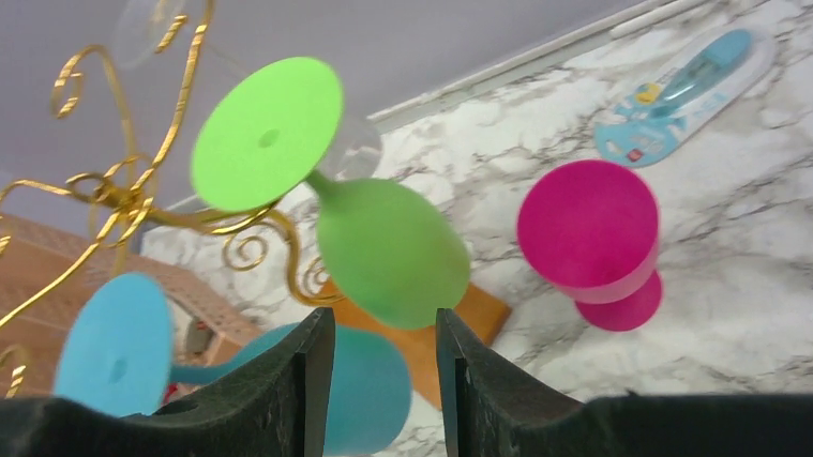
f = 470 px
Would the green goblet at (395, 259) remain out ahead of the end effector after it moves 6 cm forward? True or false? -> true
